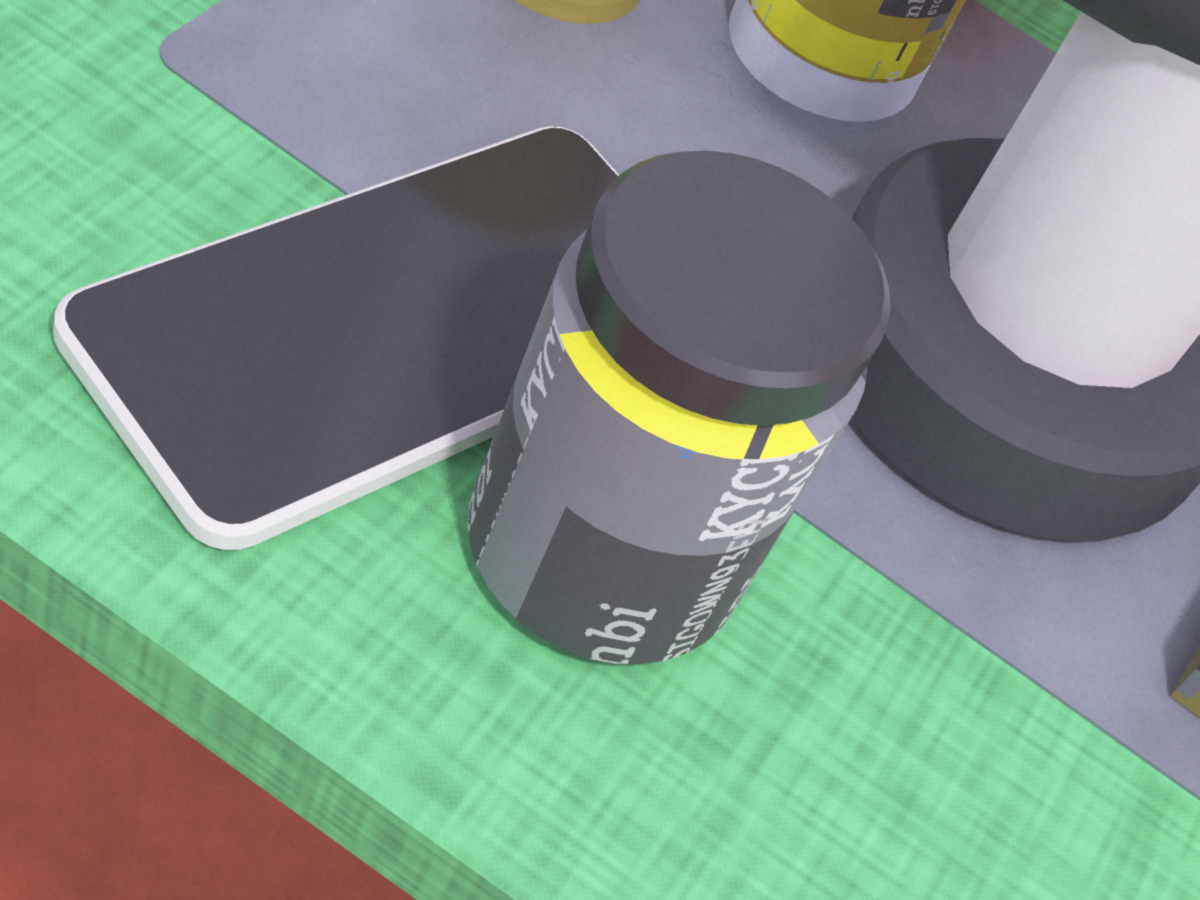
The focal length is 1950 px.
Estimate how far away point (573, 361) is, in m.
0.36
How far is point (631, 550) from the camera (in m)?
0.38
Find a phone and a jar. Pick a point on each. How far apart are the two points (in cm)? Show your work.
Phone: pixel (334, 336), depth ≈ 44.1 cm
Jar: pixel (674, 404), depth ≈ 35.4 cm
Offset in the image plane ≈ 7.6 cm
Depth offset = 44.1 - 35.4 = 8.7 cm
Distance = sqrt(offset in the image plane^2 + depth offset^2) = sqrt(7.6^2 + 8.7^2) = 11.6 cm
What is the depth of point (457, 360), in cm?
44.6
